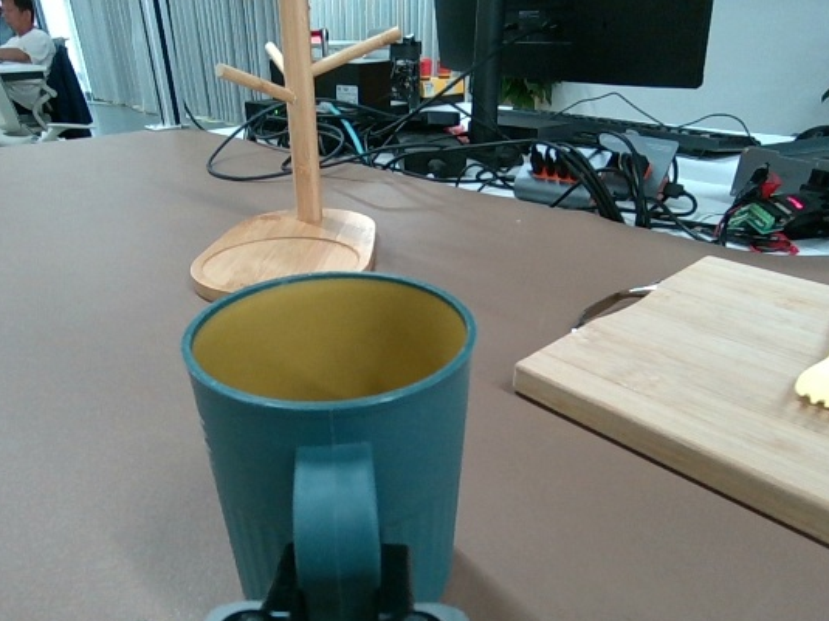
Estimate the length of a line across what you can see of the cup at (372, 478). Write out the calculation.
True size ≈ 6.9 cm
Opposite edges: (223, 515), (461, 457)
Size in pixels = √((461 - 223)² + (515 - 457)²) = 245 px
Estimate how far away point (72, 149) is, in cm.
95.0
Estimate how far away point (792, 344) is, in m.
0.326
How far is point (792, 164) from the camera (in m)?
0.608
